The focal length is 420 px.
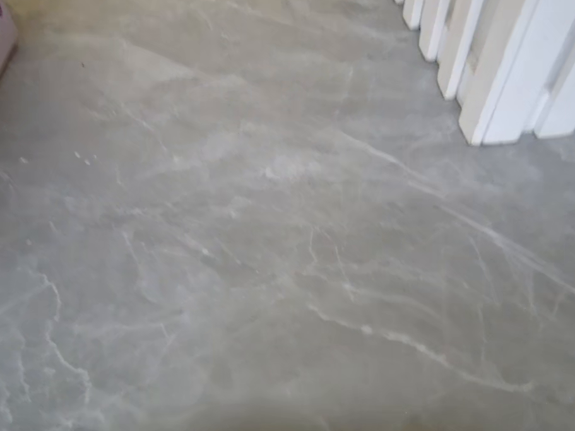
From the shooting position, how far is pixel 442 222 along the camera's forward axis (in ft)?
0.666

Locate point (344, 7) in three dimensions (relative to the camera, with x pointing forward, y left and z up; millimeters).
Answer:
(337, -41, 139)

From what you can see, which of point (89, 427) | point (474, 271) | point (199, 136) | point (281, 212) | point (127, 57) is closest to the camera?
point (89, 427)

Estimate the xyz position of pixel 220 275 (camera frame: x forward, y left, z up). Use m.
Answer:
(0.185, 0.029, -0.025)

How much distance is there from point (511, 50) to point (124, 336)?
0.202 metres

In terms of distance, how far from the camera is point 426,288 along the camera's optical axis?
0.180 metres

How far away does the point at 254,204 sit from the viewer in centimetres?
21.2

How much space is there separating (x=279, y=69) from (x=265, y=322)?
173 mm

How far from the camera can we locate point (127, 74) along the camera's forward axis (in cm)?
28.6

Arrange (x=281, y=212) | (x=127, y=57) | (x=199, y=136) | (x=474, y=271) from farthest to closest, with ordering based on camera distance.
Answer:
1. (x=127, y=57)
2. (x=199, y=136)
3. (x=281, y=212)
4. (x=474, y=271)

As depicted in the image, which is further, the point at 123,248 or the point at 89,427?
the point at 123,248

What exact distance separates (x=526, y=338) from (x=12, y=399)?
19.8cm

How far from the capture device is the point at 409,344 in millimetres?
163

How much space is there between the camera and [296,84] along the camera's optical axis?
27.6 cm

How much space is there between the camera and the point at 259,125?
25.2 centimetres

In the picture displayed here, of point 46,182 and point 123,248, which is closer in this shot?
point 123,248

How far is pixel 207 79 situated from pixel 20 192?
0.127 meters

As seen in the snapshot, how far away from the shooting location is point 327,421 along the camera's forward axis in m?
0.144

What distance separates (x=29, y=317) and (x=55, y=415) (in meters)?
0.045

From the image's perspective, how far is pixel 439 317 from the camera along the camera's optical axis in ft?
0.560

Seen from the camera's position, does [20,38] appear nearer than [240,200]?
No

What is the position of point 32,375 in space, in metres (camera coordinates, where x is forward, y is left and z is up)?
(0.155, 0.099, -0.058)

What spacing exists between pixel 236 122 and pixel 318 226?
0.087 meters
